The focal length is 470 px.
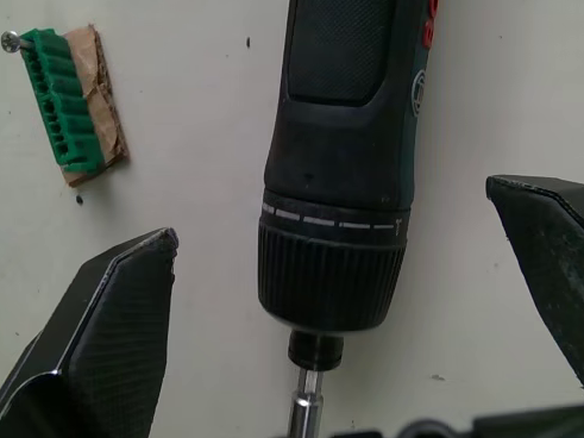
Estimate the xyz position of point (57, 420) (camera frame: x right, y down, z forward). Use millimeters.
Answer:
(-31, 27, 63)

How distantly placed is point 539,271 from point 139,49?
0.16 metres

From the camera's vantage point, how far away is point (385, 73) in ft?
0.40

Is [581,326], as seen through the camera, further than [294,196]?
No

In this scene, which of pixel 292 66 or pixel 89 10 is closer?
pixel 292 66

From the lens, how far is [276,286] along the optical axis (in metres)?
0.14

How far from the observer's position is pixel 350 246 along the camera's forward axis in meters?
0.13

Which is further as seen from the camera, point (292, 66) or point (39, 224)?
point (39, 224)

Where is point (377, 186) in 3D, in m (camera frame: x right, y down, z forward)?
(0.023, -0.009, 0.126)

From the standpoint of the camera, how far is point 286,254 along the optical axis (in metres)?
0.14

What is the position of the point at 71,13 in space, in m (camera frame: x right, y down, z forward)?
(-0.089, -0.083, 0.184)

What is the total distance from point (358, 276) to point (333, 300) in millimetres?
10

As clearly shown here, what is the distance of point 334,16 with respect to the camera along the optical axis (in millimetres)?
120

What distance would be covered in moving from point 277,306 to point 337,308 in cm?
1.8

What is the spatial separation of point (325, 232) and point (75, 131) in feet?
0.36

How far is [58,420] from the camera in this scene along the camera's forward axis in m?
0.06

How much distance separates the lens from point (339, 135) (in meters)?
0.12

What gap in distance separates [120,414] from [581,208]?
80 mm

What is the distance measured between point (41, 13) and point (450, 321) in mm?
201

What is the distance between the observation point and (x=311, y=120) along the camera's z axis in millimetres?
127

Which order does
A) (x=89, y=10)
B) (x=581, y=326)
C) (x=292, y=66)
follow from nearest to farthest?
(x=581, y=326), (x=292, y=66), (x=89, y=10)

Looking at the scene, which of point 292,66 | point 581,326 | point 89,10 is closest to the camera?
point 581,326

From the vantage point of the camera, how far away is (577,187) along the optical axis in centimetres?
8.1
